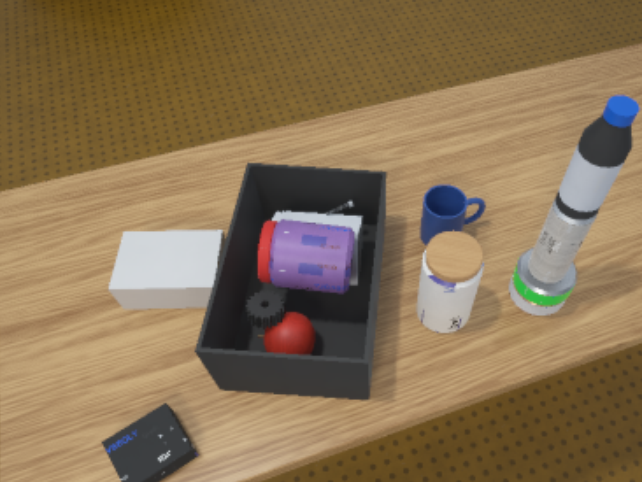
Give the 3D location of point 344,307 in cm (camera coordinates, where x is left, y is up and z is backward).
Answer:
(-3.5, -9.8, -79.2)

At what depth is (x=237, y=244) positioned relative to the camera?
0.77m

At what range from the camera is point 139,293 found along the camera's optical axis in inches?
31.05

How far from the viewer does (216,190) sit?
37.58 inches

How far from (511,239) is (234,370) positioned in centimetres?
47.3

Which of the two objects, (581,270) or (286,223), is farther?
(581,270)

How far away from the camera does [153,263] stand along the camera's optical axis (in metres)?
0.80

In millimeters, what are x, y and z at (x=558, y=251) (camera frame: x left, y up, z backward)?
(-296, -12, -650)

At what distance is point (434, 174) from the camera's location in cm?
94.0

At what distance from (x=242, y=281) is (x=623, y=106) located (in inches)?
20.94

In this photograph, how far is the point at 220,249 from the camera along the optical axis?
811 millimetres

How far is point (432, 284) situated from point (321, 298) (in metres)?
0.20

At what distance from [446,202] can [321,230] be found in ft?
0.82

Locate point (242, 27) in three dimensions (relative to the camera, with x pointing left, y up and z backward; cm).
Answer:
(32.8, 92.3, -255.0)

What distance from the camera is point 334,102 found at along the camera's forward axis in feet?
7.27

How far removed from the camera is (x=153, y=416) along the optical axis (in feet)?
2.27

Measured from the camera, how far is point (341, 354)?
0.75 metres

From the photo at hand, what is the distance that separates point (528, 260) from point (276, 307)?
35.4 centimetres

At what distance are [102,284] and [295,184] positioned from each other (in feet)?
1.06
